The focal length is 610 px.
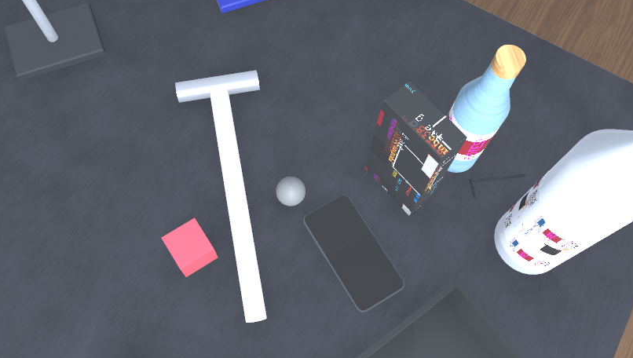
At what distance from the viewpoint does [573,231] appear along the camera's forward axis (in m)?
0.608

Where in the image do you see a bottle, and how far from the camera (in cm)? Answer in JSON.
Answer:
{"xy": [484, 105], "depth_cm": 66.3}

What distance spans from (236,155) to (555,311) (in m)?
0.441

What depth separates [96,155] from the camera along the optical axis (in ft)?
2.638

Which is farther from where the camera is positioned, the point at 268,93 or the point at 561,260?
the point at 268,93

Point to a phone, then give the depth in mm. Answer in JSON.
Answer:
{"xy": [353, 253], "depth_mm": 759}

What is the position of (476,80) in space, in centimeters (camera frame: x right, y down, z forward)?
(17.5, -10.8, 67.1)

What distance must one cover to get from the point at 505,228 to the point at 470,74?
0.803ft

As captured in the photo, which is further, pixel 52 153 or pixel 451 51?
pixel 451 51

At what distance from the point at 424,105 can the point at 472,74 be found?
267 millimetres

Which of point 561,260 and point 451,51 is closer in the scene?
point 561,260

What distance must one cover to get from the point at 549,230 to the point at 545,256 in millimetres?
64

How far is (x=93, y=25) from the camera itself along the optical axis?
859mm

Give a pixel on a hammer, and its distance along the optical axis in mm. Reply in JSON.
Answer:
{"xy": [232, 177], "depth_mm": 771}

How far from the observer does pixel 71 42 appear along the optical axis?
0.848 m

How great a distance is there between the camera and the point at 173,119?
82.7 cm

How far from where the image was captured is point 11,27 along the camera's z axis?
85.4 cm

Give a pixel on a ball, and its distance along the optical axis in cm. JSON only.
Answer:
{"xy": [290, 191], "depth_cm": 75.6}

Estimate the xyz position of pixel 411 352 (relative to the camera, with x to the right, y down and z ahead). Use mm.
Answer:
(112, 205, 722)

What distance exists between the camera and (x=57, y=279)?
74.3 centimetres

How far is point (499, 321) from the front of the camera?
74.2cm
